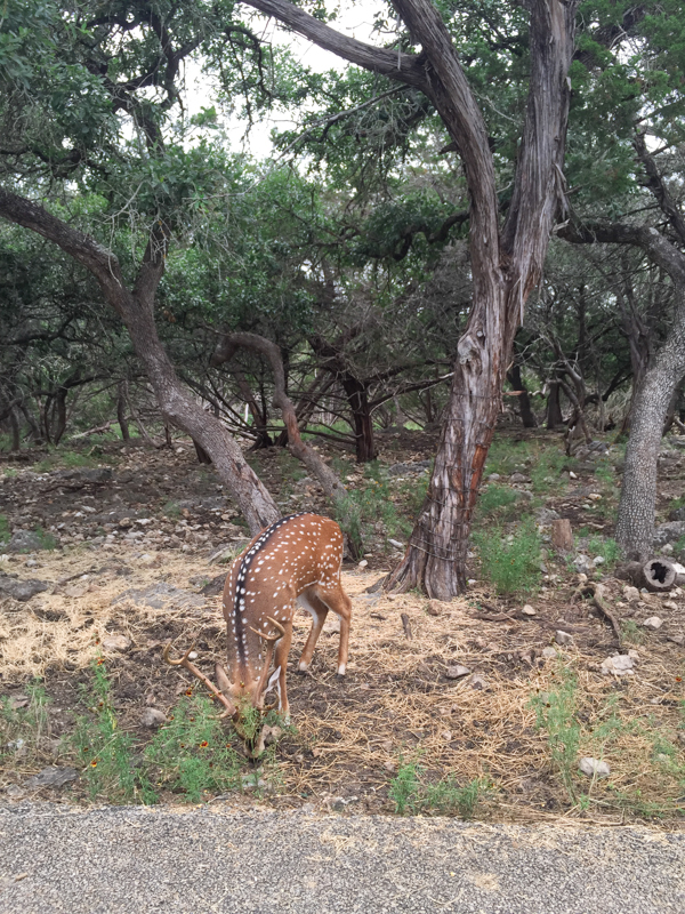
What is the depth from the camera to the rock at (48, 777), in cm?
412.5
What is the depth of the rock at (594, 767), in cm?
402.0
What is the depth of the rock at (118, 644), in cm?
595.3
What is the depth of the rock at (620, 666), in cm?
532.0
